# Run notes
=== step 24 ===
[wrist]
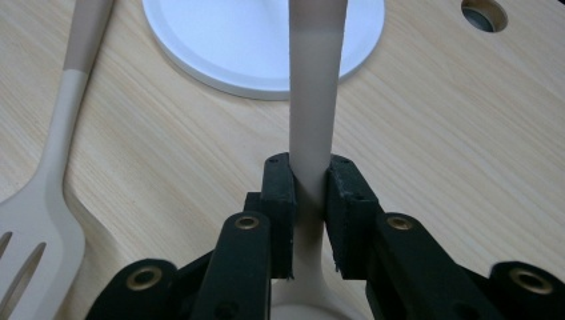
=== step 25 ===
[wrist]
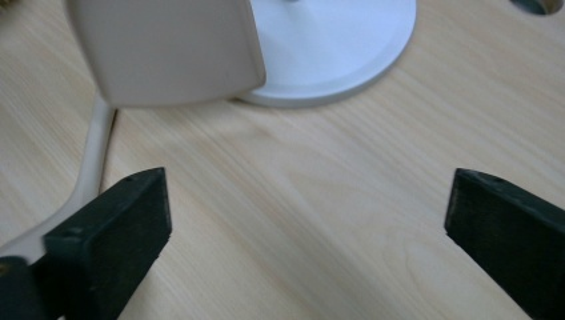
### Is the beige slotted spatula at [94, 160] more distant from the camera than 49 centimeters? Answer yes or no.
no

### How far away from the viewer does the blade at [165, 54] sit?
17 centimeters

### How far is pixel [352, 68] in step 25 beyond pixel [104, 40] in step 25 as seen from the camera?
5 centimeters

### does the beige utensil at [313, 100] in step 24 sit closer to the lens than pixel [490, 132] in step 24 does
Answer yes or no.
yes

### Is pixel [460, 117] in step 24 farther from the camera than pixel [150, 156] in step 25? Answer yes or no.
yes

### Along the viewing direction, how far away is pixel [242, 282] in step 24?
5 centimeters

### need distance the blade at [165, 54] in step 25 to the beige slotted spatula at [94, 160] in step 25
9 centimeters

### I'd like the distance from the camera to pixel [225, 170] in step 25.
20 centimeters

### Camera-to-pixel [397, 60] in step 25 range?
23 centimeters

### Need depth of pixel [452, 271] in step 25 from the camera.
18 centimeters

